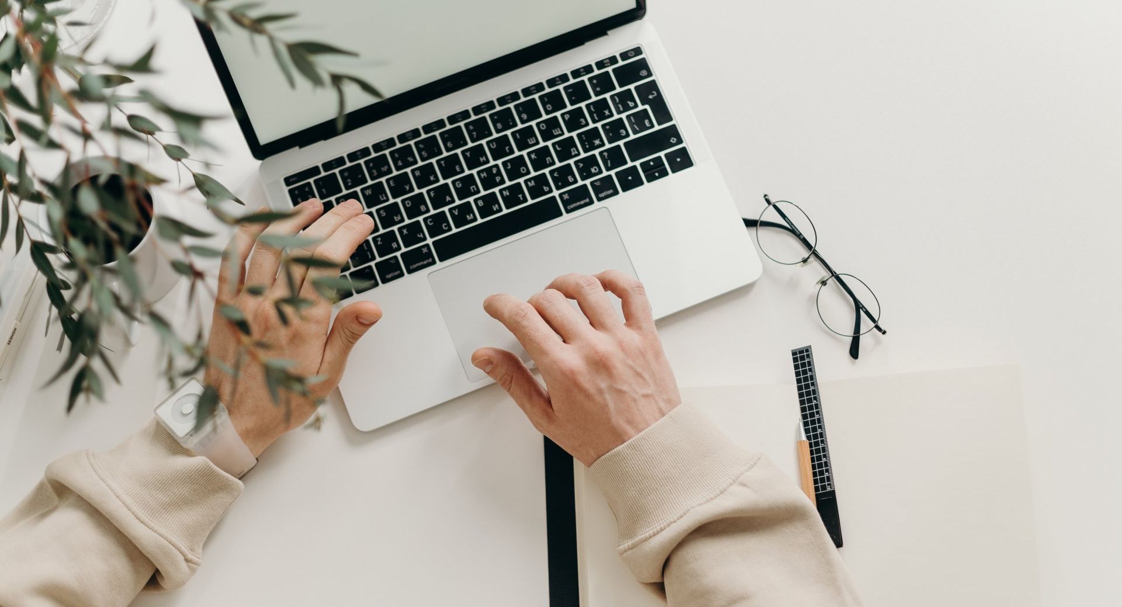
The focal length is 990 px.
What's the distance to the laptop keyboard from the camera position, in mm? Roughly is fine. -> 709
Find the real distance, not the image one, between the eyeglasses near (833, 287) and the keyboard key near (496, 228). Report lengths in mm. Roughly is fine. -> 254
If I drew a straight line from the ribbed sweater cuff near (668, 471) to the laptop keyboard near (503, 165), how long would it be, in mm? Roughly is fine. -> 246
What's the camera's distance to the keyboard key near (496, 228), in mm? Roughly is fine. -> 703
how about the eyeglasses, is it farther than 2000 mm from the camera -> No
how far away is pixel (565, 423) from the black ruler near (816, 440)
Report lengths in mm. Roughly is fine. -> 176
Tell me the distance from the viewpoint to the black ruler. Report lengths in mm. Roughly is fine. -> 685
